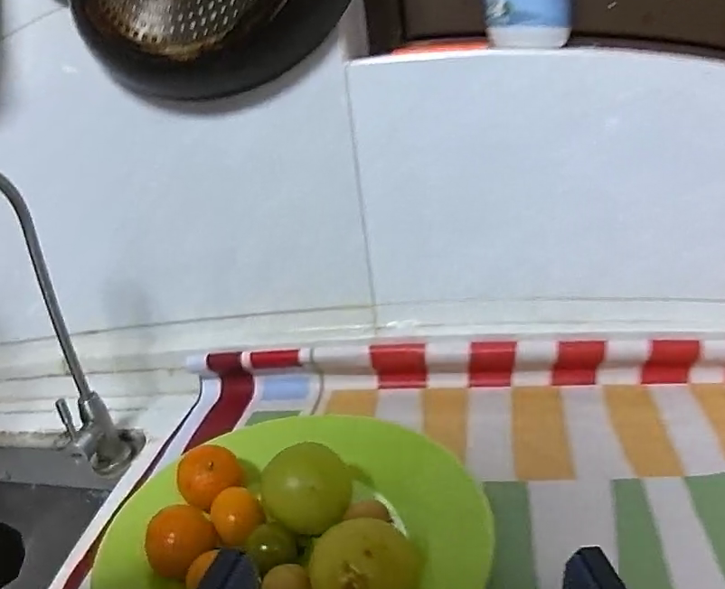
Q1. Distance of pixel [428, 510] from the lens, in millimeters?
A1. 280

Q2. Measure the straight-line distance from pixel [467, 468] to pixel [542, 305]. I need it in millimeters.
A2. 147

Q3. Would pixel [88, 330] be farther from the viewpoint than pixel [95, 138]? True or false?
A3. True

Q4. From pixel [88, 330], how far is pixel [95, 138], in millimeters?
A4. 184

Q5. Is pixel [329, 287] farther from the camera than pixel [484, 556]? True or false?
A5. True

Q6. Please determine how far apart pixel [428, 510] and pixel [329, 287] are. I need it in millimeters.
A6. 204

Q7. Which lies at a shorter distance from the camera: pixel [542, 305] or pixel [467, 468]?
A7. pixel [467, 468]

